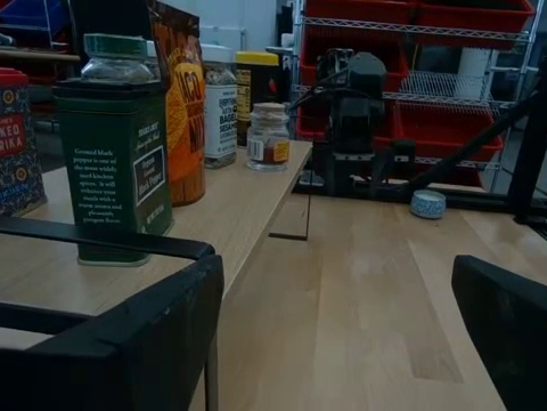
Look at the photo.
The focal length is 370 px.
A string stretched from the spot at <531, 90> to the spot at <447, 146> would measure 60.3 inches.
A string stretched from the spot at <79, 262> to the spot at <66, 225> would measure 1.1 inches.
A string stretched from the spot at <168, 131> to the spot at <312, 39> would measure 79.4 inches.
From the viewpoint of this photo, the spot at <312, 39> is 79.8 inches away.
The range from the camera to the spot at <447, 146> is 81.6 inches.
In the comparison between the spot at <531, 90> and the spot at <66, 225>, the closer to the camera is the spot at <66, 225>.
The distance from the camera to the spot at <484, 218> comes out to 26.5 inches.
The distance from the camera to the spot at <168, 131> is 9.1 inches.
